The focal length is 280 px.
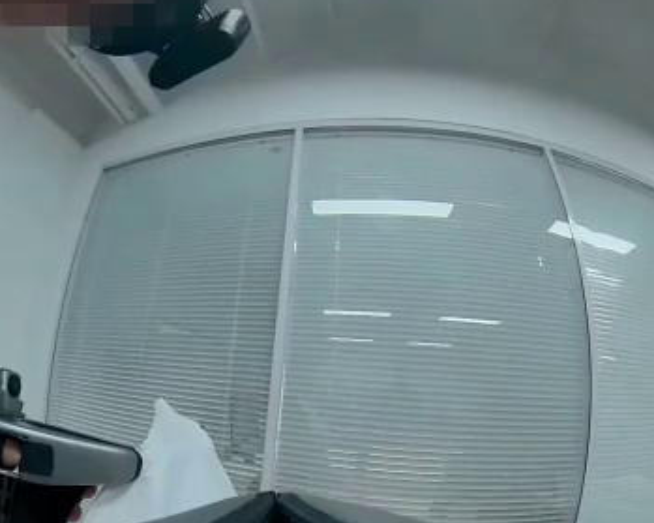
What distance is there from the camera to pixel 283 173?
1.314 m

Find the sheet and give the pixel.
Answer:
(173, 450)

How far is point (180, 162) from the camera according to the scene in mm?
1413

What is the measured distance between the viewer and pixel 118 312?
103.5 cm

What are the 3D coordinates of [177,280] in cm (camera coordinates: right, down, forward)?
(-62.3, 5.5, 109.2)

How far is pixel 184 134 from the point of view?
4.939 feet

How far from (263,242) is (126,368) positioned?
0.781 meters

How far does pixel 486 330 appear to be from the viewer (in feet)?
3.156

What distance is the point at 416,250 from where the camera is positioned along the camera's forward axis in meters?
1.113

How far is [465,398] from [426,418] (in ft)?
0.510

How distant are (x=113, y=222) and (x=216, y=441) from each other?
1.242m

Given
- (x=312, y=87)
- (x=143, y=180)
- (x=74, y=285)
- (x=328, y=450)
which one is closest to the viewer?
(x=328, y=450)

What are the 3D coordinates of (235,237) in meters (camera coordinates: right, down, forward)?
(-0.378, -0.113, 1.169)

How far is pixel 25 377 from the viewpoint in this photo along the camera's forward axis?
0.851 m

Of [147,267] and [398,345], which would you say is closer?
[398,345]

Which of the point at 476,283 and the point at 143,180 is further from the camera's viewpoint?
the point at 143,180

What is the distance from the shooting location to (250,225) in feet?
3.906

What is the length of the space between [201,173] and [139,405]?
1.131 m
